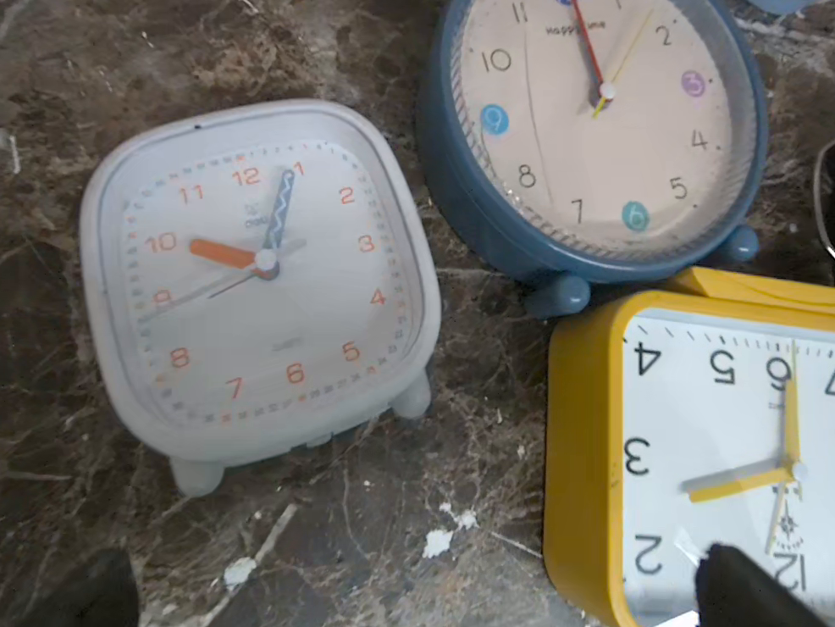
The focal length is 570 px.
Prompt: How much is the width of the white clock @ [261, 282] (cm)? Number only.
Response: 9

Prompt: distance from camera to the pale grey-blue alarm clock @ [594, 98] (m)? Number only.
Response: 0.20

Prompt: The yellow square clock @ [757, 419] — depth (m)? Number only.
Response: 0.19

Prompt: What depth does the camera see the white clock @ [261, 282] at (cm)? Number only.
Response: 16

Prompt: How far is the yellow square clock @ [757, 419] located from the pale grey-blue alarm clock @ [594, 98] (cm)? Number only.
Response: 12

